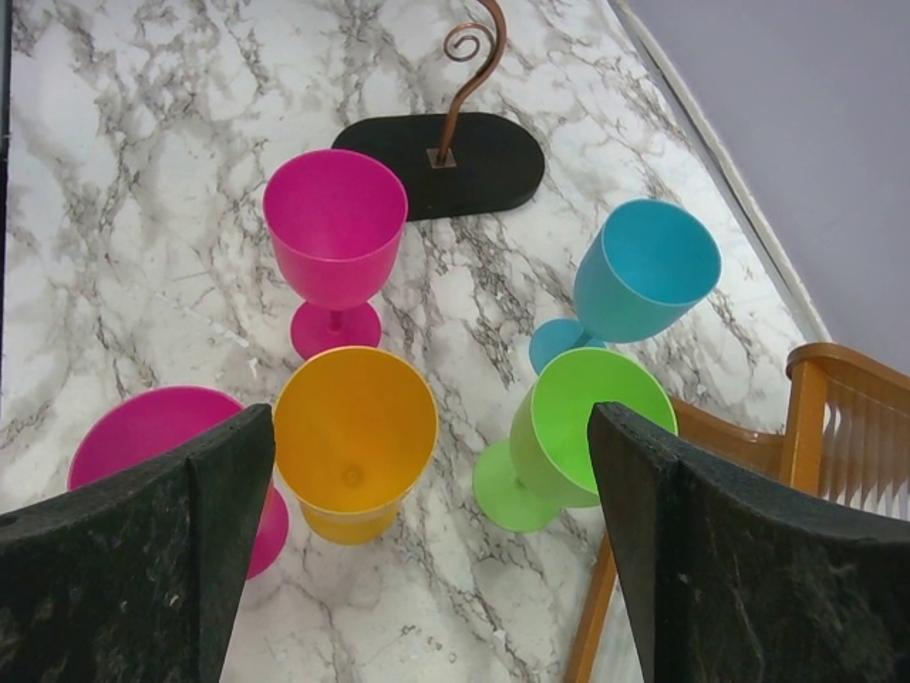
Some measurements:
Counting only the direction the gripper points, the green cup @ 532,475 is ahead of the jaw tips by 2.4 inches.
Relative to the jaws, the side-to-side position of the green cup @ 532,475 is 2.0 inches to the right.
